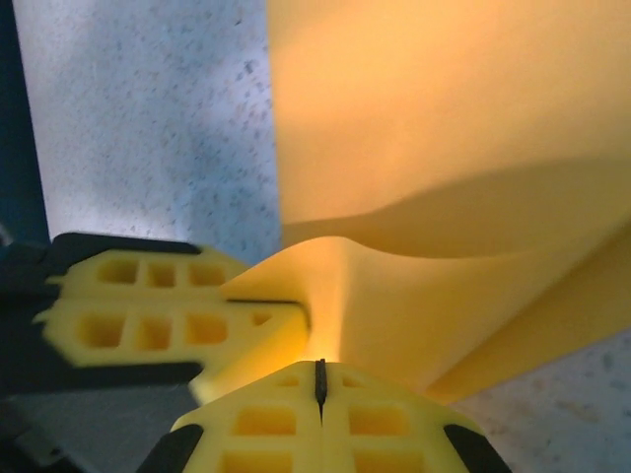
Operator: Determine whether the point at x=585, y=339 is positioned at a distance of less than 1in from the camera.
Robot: no
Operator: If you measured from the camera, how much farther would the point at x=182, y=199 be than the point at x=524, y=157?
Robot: 4.4in
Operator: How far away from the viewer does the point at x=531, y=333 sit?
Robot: 2.7in
